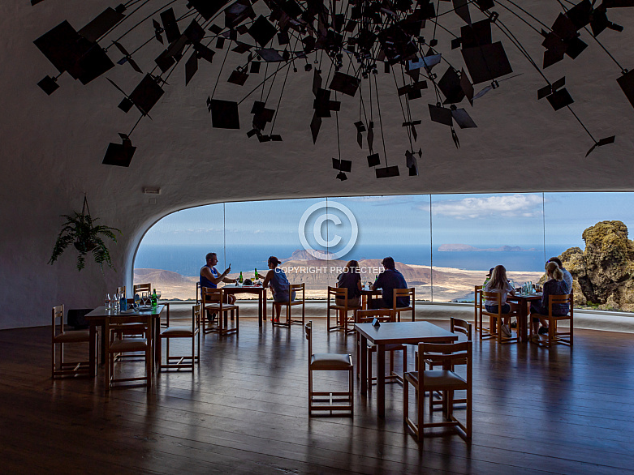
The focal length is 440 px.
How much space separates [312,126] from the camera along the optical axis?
107 inches

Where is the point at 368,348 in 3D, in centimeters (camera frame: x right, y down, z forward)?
(55, 120, 471)

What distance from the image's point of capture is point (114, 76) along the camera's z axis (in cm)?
647

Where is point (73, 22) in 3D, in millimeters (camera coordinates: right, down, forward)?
(-2929, -2596, 5359)

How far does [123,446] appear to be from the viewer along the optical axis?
355 cm

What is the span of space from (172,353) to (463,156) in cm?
597

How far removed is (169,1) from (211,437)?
15.7 ft

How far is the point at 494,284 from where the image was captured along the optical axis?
24.1 ft

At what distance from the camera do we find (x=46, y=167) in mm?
8094

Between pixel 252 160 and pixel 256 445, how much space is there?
6.03 metres

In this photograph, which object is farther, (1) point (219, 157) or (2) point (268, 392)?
(1) point (219, 157)

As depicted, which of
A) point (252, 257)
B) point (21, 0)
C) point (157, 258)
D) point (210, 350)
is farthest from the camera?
point (252, 257)

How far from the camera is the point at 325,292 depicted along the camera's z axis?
712 inches

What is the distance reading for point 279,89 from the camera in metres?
7.10

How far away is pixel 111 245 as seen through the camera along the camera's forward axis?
9389 mm

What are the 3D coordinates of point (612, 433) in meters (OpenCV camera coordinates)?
(2.50, 1.66, 3.62)

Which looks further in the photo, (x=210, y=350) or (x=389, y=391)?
(x=210, y=350)

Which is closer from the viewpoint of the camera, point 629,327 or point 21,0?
point 21,0

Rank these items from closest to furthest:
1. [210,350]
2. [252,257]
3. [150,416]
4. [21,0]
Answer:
[150,416] → [21,0] → [210,350] → [252,257]

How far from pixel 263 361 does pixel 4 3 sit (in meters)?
5.34

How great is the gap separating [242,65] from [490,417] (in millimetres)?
5622

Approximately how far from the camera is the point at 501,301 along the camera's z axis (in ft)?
23.3

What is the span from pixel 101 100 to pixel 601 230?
32.7ft
